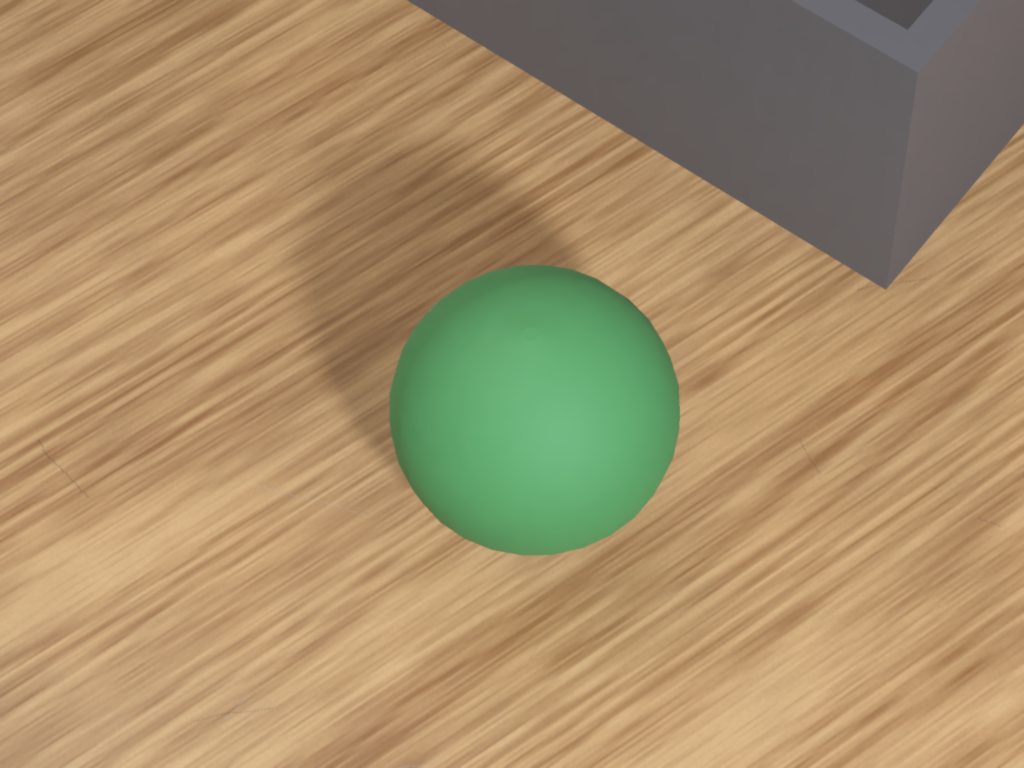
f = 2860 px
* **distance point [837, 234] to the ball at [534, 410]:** 4 inches.
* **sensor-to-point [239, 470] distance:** 23 inches.
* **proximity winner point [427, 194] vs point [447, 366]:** Point [447, 366].
